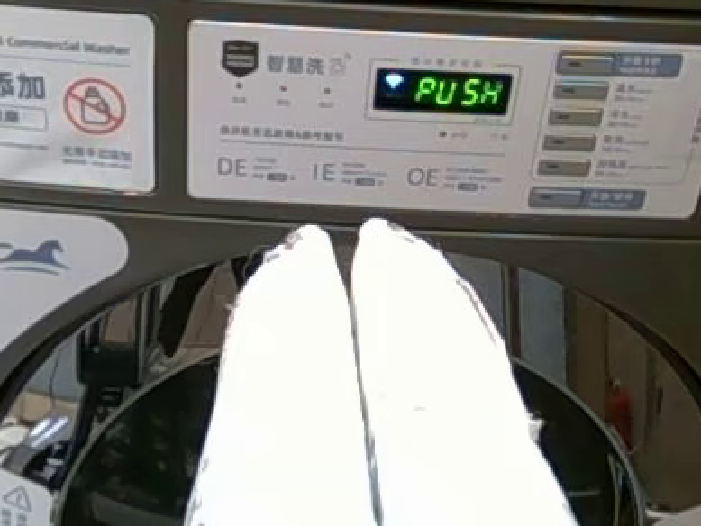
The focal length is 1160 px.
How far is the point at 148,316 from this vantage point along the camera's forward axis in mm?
699

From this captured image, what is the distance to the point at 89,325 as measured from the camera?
701 millimetres

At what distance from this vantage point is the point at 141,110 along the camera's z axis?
2.011 ft

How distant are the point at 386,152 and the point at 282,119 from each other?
5.9 cm

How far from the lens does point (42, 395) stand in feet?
2.42

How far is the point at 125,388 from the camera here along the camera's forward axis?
735mm

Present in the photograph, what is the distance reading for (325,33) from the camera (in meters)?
0.59

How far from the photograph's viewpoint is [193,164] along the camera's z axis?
2.075 ft

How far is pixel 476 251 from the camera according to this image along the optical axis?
2.202ft

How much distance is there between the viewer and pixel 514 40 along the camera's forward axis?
0.60 meters

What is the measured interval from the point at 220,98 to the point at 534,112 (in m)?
0.16

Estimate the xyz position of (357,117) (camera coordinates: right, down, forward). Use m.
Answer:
(0.003, -0.076, 0.617)

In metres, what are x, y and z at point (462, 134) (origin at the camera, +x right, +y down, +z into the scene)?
(0.058, -0.068, 0.626)

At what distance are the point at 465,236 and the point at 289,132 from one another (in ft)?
0.39

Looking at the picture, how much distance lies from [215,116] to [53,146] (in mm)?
92

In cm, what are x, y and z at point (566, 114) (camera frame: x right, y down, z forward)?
(11.1, -7.7, 62.2)
